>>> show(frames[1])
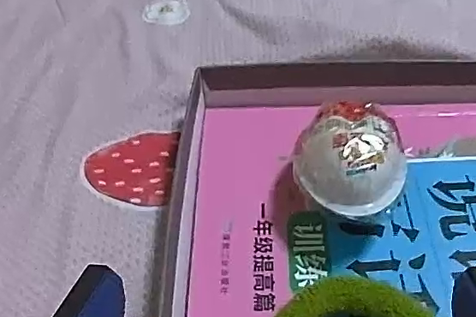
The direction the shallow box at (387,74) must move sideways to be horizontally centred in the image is left.
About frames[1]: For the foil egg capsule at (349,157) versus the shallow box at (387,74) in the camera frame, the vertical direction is down.
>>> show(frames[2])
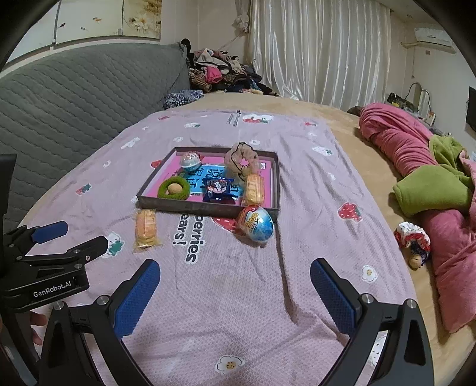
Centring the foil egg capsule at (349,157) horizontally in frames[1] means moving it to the left.
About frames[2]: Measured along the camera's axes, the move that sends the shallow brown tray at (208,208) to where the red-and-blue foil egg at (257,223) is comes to 3.4 inches right, 0.9 inches down and 2.6 inches back.
